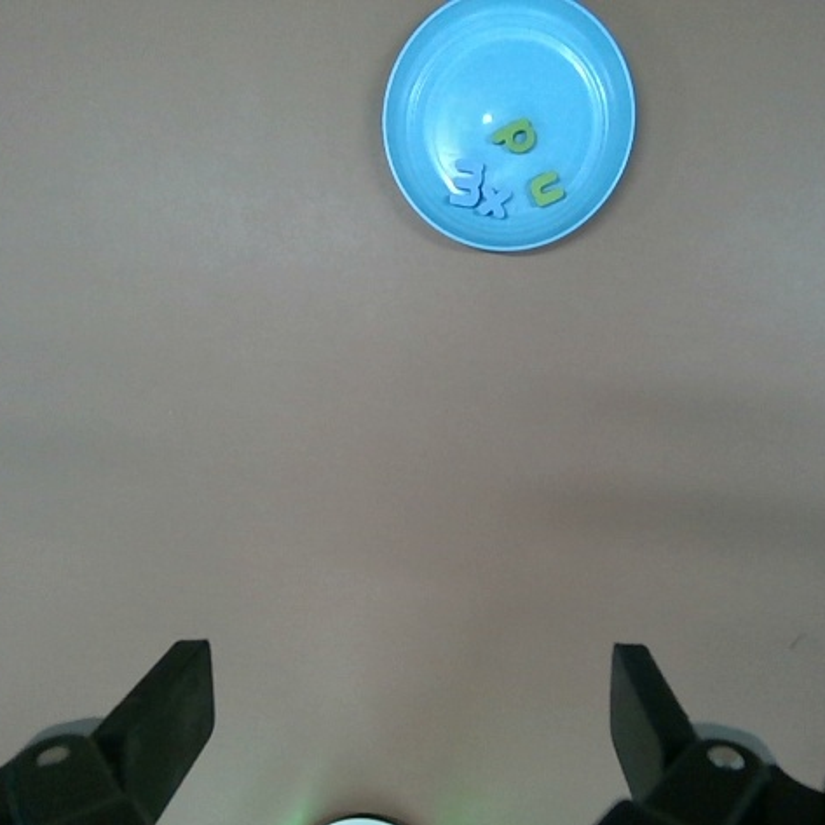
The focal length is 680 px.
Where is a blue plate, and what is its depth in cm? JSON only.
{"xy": [459, 81], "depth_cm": 54.5}
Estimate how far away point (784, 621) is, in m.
0.626
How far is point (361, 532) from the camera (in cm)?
63.1
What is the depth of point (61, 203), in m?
0.586
